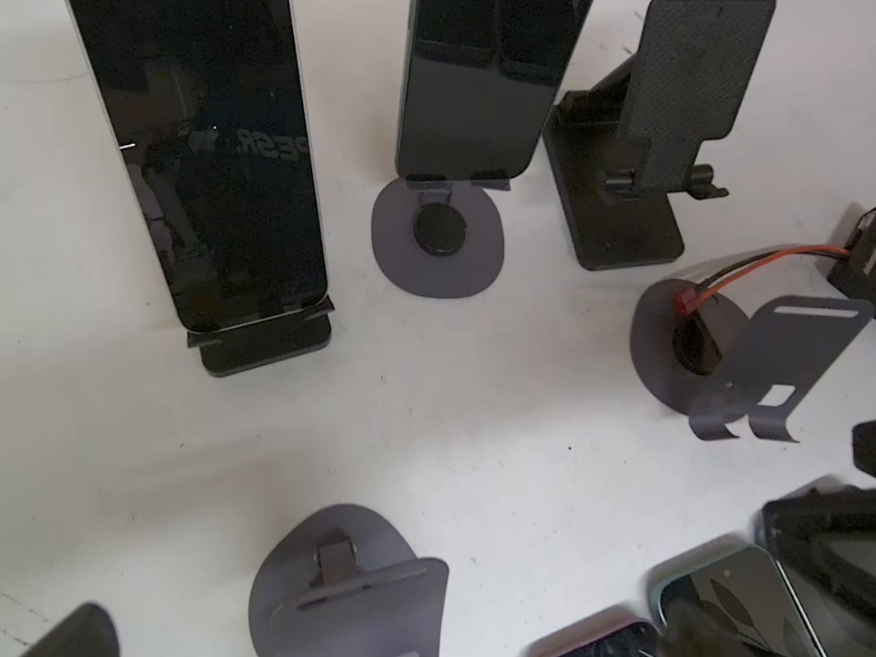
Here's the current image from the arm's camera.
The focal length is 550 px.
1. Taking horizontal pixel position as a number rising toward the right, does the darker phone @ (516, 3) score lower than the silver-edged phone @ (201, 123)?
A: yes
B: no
B
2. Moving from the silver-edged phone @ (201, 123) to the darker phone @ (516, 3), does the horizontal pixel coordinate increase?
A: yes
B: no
A
